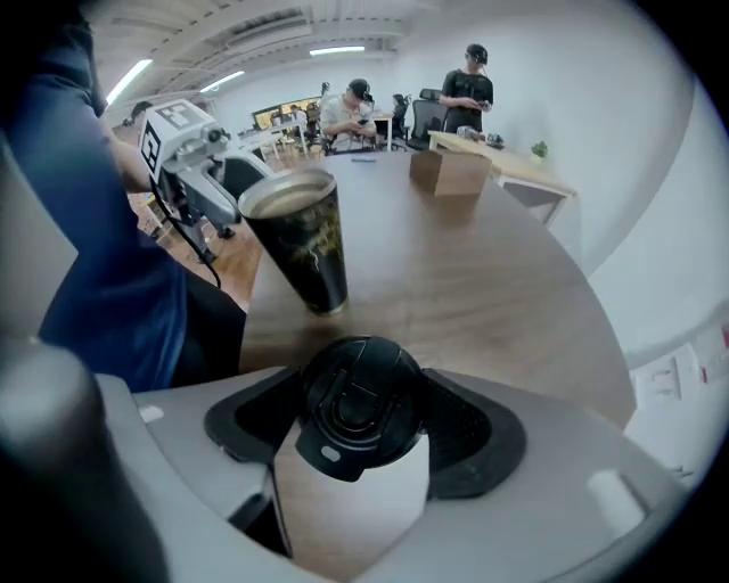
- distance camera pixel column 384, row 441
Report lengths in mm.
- 82 mm.
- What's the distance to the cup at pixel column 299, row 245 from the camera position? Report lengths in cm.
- About 12.5 cm.
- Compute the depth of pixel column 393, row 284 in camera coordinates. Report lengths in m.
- About 0.272 m.
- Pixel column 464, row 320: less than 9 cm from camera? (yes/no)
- no
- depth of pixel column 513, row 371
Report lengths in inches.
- The camera is 7.1 in from pixel column 513, row 371.
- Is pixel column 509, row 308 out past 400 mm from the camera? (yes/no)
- no
